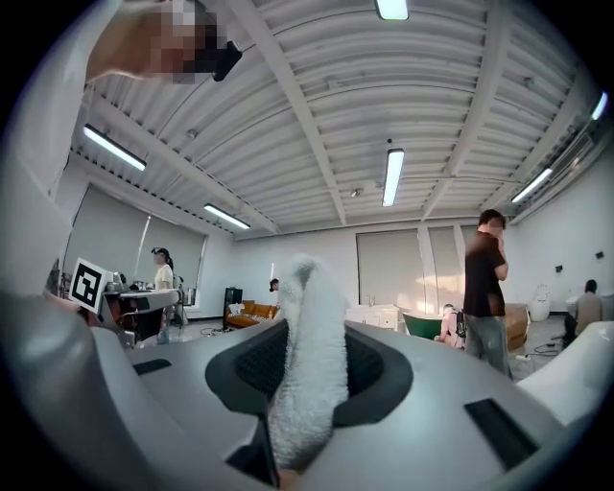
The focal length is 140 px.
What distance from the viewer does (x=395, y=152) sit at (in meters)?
1.315

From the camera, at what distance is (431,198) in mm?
2367

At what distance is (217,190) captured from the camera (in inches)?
89.07

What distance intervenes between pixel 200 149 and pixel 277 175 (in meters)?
1.243

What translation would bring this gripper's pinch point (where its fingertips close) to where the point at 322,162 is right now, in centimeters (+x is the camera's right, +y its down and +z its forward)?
(16.1, -116.6, 165.4)

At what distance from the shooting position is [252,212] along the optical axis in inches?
123.80

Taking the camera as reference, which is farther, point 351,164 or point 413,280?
point 413,280

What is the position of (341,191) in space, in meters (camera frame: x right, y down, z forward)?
(0.557, -1.029, 2.577)

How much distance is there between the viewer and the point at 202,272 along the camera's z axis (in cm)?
362.7

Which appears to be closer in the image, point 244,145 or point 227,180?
point 244,145

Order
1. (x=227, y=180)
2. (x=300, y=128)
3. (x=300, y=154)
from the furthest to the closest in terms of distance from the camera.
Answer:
1. (x=227, y=180)
2. (x=300, y=154)
3. (x=300, y=128)

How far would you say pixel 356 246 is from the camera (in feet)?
11.541

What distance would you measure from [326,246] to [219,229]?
3.427 m

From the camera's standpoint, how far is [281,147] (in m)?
1.689

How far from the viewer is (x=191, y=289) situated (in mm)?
3371

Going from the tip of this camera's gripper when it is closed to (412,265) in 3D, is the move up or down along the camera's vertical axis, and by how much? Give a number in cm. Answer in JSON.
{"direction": "down", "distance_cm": 39.0}

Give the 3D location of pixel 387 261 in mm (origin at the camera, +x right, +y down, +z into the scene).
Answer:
(1810, 356, 3220)

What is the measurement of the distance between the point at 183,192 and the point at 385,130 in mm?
3763

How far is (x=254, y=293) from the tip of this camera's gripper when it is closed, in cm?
452.0

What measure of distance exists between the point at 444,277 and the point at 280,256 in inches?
168.33

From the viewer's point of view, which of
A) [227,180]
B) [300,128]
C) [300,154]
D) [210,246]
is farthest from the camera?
[210,246]

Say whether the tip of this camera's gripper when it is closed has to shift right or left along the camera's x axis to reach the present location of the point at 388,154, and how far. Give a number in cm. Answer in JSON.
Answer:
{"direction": "right", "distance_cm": 88.6}

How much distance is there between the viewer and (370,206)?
3.019 metres

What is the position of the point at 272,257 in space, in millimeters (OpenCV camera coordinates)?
(-1124, 327, 4173)

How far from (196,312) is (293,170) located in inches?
172.17

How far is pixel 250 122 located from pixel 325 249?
3079 mm
